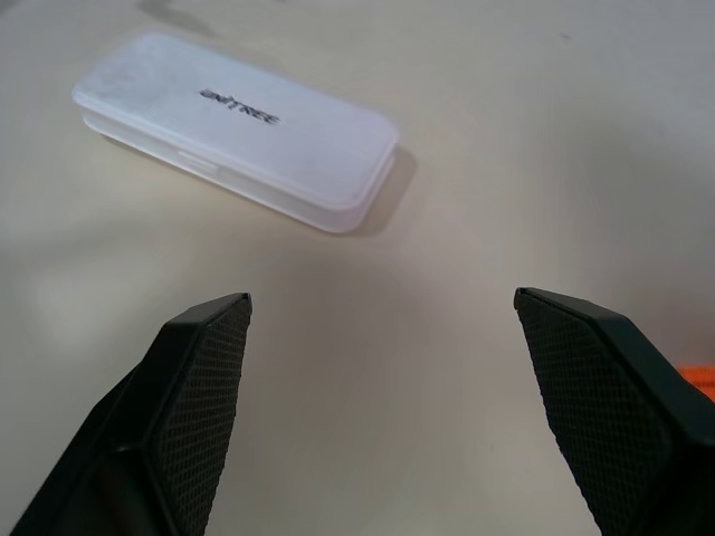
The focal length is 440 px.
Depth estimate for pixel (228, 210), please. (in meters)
0.227
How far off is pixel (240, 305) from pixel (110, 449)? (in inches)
1.8
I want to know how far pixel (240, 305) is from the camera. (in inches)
3.8
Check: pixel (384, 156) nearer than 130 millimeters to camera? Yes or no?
no
